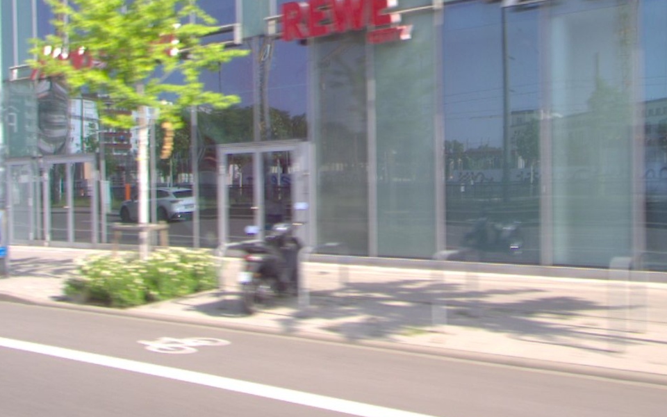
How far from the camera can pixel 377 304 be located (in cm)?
952

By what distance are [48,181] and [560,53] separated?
14.8 metres

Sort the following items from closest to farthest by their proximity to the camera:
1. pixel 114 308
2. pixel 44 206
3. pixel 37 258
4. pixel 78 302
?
pixel 114 308, pixel 78 302, pixel 37 258, pixel 44 206

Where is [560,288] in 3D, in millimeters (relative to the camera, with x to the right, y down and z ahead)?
(3337, 1139, 9703)

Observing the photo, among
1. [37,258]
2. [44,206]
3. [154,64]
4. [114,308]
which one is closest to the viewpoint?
[114,308]

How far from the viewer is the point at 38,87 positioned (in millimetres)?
20219

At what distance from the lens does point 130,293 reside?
1046 cm

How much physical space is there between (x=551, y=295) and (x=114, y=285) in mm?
6369

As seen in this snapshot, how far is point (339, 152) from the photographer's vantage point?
13.7m

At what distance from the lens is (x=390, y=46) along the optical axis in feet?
41.7

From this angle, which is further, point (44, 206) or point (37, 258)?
point (44, 206)

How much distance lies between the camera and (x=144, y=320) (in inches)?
375

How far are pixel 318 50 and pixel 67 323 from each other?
7.15m

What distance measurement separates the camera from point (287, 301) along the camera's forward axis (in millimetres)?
10041

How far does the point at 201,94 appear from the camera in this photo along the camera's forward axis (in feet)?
38.3

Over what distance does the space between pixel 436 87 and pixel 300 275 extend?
4.19m

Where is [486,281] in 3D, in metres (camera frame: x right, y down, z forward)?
(2.46, 1.12, 10.66)

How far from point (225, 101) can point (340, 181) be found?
9.76ft

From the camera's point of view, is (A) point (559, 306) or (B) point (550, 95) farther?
(B) point (550, 95)

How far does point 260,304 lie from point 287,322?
683mm

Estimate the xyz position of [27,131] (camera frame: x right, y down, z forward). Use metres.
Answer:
(-8.61, -2.11, 20.69)

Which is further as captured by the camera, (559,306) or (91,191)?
(91,191)

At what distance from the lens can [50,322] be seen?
9452mm
